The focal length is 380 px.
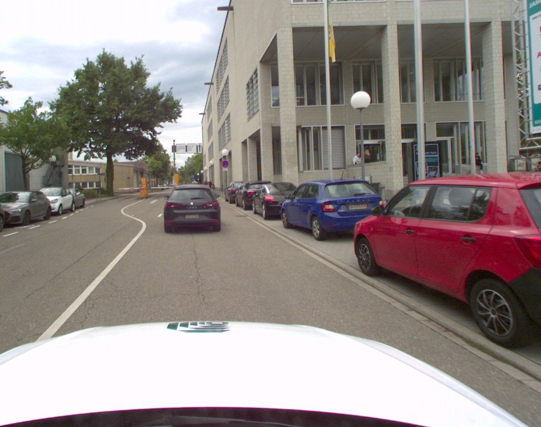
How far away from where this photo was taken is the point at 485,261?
3.98 meters

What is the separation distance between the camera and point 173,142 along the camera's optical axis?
3779 cm

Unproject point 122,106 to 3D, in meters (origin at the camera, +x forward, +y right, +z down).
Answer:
(39.58, -16.97, -12.04)

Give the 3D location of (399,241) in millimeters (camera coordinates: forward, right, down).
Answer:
(5319, 1569, 325)

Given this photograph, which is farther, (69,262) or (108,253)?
(108,253)

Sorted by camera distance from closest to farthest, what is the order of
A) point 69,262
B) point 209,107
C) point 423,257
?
point 423,257 < point 69,262 < point 209,107

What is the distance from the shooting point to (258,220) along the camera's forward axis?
1438 cm

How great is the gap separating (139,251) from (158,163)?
70.2m

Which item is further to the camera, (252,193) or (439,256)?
(252,193)

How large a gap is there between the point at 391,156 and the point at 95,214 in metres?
15.6

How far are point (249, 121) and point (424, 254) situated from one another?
83.2ft

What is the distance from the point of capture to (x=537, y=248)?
3.66 metres

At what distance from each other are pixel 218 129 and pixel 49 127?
32159 millimetres

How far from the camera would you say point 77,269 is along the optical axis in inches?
245

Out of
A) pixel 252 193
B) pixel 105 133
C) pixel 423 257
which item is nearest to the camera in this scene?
pixel 423 257

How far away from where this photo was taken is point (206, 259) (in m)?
7.34

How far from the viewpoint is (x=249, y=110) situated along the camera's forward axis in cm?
2955

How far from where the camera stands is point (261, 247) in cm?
874

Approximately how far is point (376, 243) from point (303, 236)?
4395mm

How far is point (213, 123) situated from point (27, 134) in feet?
140

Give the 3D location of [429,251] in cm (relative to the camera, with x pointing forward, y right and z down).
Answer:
(476, 170, 39)

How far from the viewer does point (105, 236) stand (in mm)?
10216

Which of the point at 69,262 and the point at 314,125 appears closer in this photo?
the point at 69,262
